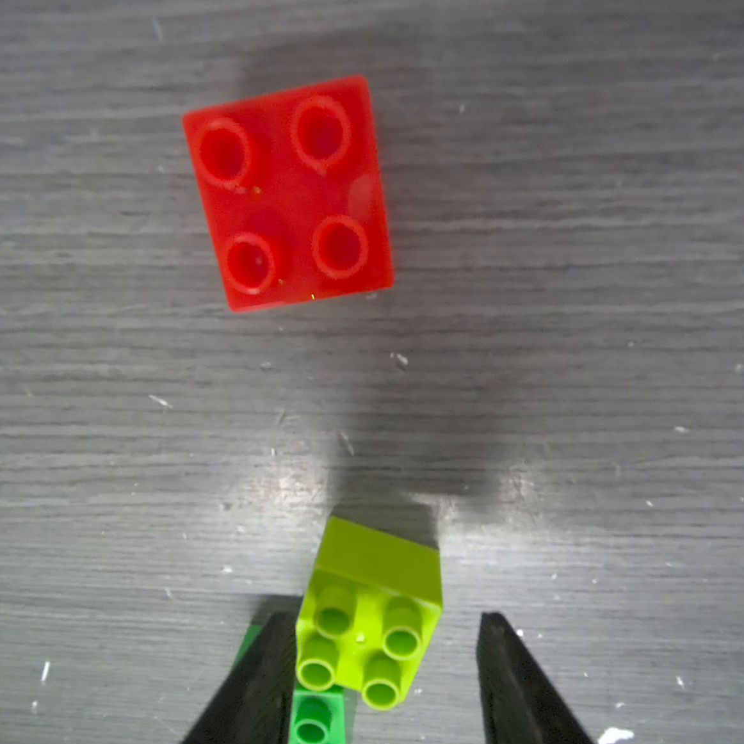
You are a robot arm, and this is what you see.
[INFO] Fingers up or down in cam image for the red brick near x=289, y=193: Up.
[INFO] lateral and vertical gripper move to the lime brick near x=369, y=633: 8 mm left and 7 mm down.
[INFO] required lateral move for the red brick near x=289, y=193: Left.
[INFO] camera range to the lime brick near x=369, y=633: 103 mm.
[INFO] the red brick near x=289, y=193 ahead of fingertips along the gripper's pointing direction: 18 mm.
